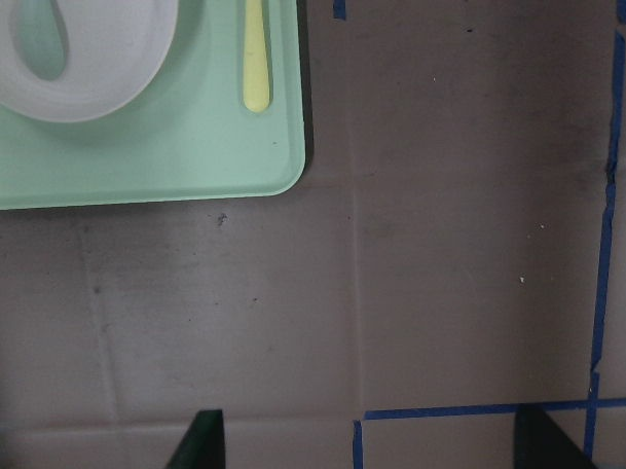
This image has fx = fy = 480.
### lateral delta fingertips to the plate at (102, 71)
In millimetres, please.
left 206

### How far must the end effector move forward until its tips are level with the plate at (102, 71)? In millimetres, please. Just the number.
258

### Vertically, in the tool's frame, how far is it from the tool tip's line to the plate at (102, 71)? In millimetres, please.
up 181

